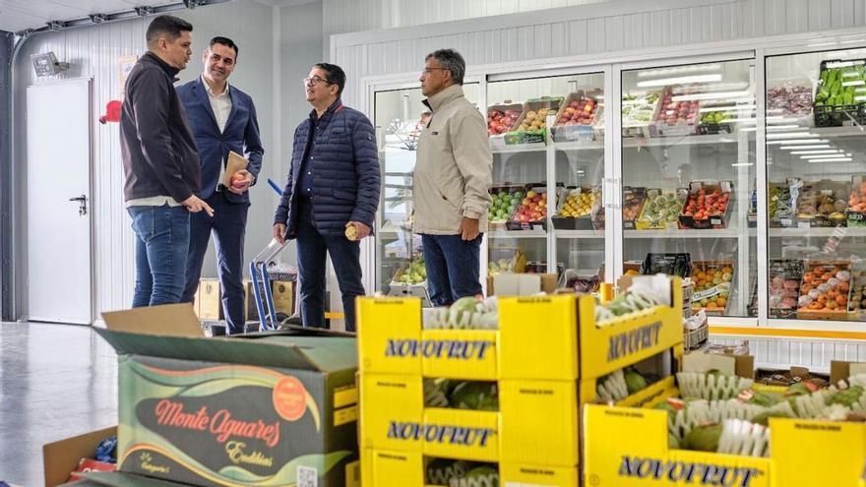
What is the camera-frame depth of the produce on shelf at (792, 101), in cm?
519.9
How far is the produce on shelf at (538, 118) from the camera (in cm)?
606.2
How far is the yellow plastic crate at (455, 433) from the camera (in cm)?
148.3
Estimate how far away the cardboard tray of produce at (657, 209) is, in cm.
565.2
